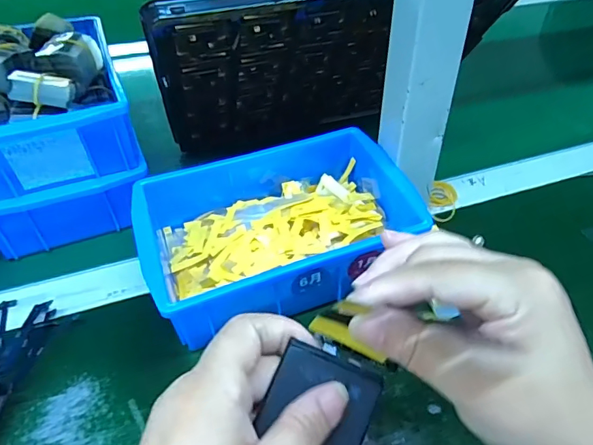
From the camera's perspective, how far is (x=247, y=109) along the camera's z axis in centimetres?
46.3

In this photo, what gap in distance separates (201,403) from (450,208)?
0.325 metres

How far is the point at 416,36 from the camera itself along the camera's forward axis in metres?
0.301

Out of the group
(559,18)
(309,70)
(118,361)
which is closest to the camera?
(118,361)

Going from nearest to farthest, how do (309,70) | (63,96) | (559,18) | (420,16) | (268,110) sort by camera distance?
(420,16) → (63,96) → (309,70) → (268,110) → (559,18)

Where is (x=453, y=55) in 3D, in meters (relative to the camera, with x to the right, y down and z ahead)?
(0.112, -0.118, 0.318)

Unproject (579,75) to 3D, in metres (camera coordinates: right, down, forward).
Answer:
(0.988, -0.512, 1.531)

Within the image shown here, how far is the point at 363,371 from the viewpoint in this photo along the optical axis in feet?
0.702

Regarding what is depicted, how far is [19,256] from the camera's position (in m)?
0.410

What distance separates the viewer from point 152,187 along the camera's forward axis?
1.321 ft

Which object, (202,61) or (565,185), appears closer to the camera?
(202,61)

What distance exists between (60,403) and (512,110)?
202.2 centimetres

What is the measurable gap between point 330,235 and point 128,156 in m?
0.175

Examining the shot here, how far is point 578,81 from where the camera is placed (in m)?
1.564

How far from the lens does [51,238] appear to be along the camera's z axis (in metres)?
0.409

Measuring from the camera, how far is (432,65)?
31.7cm

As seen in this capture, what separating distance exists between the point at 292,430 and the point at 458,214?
0.297 m

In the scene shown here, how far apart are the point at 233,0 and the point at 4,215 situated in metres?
0.244

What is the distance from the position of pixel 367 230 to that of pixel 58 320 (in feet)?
0.782

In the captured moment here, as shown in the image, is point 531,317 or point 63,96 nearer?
point 531,317

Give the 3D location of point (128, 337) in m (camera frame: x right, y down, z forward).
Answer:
(-0.119, 0.082, 0.349)

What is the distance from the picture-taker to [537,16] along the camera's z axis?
4.732 feet
